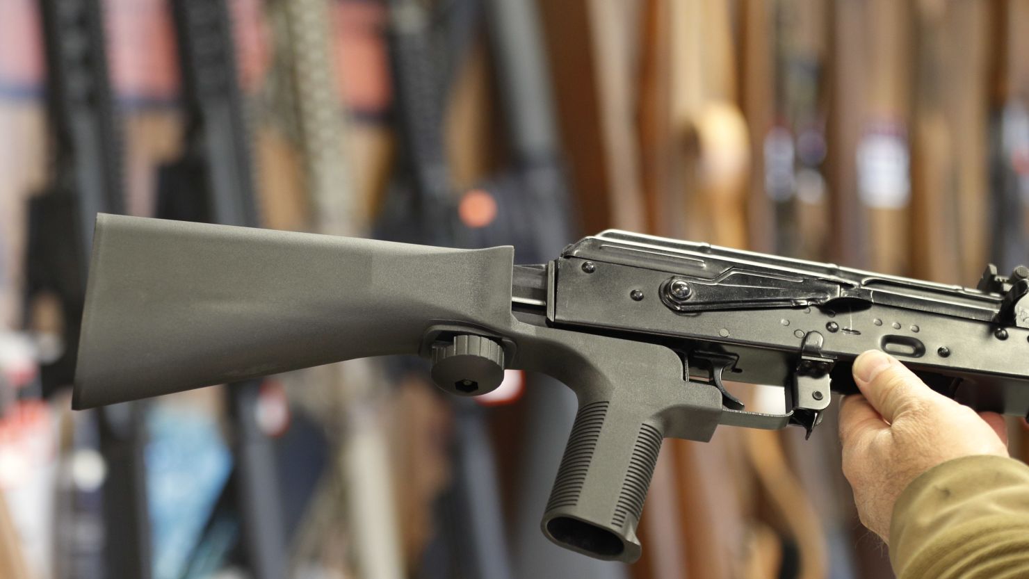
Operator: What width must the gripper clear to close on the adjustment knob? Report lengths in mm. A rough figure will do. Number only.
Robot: 46
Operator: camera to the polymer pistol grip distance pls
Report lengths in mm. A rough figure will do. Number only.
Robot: 973
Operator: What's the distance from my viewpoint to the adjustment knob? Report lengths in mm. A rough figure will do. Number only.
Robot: 965
